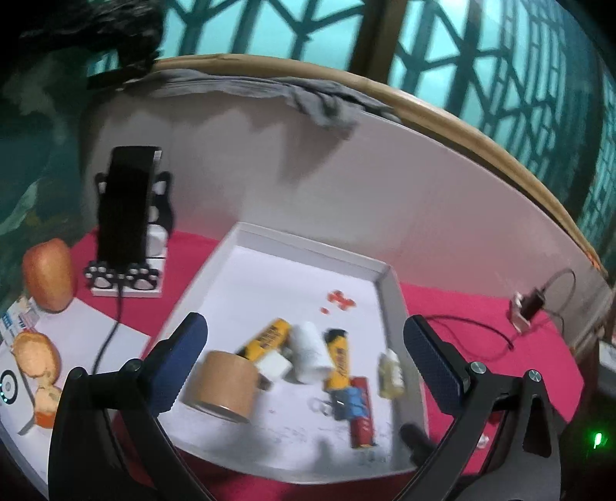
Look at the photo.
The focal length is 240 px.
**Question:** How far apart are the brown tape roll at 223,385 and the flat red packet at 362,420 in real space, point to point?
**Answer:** 13.2cm

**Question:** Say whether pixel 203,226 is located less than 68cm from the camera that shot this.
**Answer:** Yep

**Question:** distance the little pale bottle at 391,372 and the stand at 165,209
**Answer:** 34.8cm

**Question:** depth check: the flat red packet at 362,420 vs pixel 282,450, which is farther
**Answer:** The flat red packet at 362,420

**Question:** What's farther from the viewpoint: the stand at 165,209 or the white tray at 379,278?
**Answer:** The white tray

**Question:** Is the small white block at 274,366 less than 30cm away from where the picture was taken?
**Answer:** Yep

